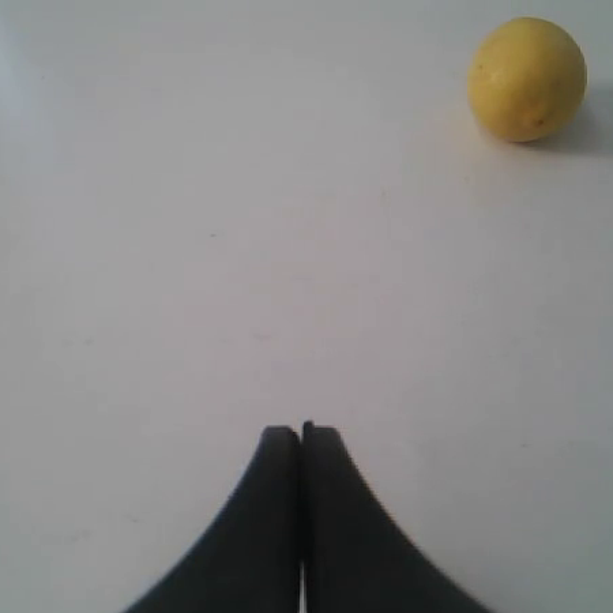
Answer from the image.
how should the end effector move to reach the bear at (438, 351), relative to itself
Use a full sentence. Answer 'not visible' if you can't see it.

not visible

